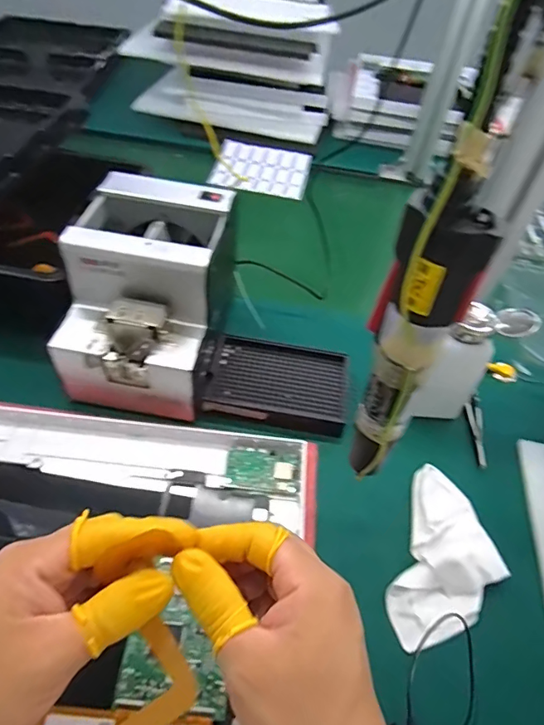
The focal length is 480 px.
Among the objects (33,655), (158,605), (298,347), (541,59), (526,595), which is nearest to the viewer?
(541,59)

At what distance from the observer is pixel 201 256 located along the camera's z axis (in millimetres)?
394

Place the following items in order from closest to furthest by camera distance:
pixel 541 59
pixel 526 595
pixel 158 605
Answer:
1. pixel 541 59
2. pixel 158 605
3. pixel 526 595

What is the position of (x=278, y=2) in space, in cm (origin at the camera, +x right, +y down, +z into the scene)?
(1.0, -55.7, 74.6)

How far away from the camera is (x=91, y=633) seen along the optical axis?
21.1cm

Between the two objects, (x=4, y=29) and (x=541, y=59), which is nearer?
(x=541, y=59)

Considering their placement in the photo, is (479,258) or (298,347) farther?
(298,347)

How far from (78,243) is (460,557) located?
39.6cm

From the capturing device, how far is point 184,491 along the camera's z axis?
0.408 meters

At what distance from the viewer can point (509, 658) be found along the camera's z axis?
346 mm

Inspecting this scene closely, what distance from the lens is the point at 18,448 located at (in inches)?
16.51

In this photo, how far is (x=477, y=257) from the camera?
208mm

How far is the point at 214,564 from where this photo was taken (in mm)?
231

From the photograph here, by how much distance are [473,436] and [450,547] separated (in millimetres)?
126

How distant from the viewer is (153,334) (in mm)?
403

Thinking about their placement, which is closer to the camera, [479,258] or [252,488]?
[479,258]

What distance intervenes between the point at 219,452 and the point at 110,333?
0.455ft

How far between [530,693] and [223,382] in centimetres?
34.0

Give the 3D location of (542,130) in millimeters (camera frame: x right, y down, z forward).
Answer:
(204, -175, 363)

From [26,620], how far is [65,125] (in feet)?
2.161

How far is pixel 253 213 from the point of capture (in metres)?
0.771

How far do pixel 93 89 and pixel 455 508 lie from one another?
0.972 m

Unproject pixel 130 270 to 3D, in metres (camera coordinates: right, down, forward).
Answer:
(-0.118, -0.076, 0.402)
